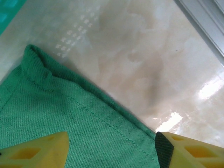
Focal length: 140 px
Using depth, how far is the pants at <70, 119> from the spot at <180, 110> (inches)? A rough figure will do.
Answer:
approximately 4 inches
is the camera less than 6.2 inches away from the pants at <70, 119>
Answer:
yep
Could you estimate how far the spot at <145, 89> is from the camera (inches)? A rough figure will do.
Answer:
approximately 4 inches
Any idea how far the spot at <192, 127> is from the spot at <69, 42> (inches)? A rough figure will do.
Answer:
approximately 5 inches
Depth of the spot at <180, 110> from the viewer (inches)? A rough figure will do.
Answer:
approximately 4 inches
